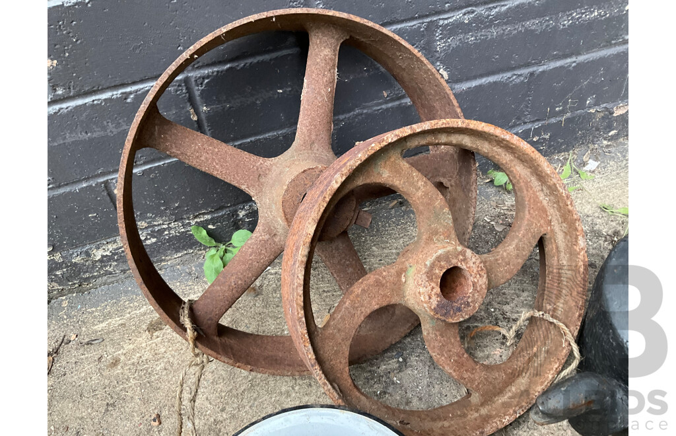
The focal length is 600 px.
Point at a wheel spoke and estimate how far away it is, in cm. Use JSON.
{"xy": [204, 152], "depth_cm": 76.2}
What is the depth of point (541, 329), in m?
0.729
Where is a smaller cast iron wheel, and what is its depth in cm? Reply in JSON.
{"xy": [444, 277], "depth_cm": 67.7}
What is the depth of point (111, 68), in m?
0.772
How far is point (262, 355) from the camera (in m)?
0.757
